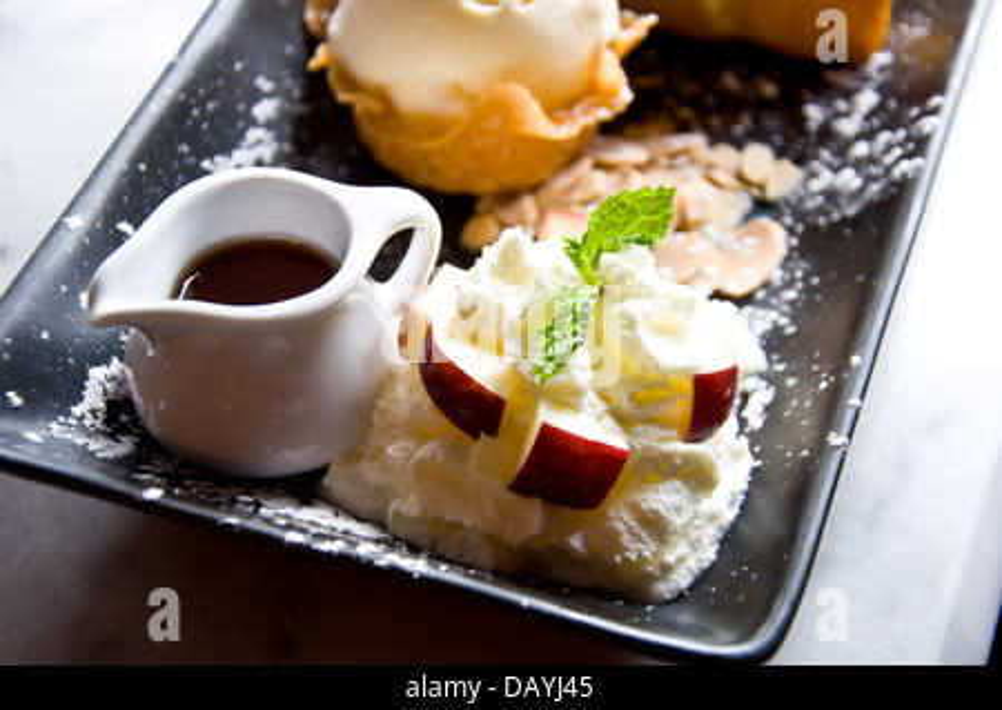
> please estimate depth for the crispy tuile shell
Approx. 38.8 cm
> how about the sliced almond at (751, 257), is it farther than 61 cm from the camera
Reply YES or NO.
NO
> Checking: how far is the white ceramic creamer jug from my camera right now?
Approx. 32.0 cm
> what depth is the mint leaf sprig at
Approx. 32.9 cm
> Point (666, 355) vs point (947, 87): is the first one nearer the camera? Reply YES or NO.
YES
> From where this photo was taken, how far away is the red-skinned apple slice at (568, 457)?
Approx. 31.2 cm
